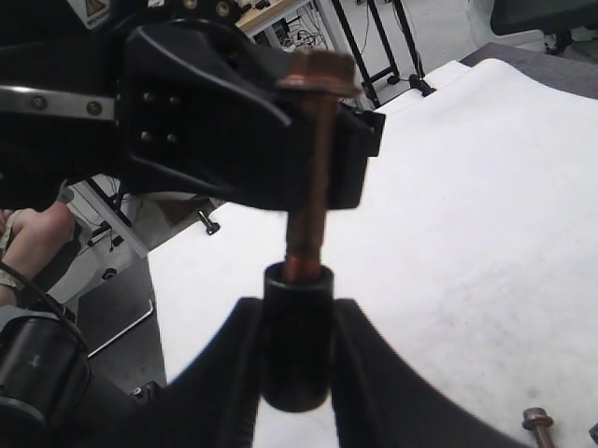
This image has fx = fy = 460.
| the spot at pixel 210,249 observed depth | 677 mm |
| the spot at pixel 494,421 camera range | 339 mm |
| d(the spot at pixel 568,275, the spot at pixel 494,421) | 144 mm |
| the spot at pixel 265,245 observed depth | 622 mm |
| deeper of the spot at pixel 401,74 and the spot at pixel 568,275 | the spot at pixel 401,74 |
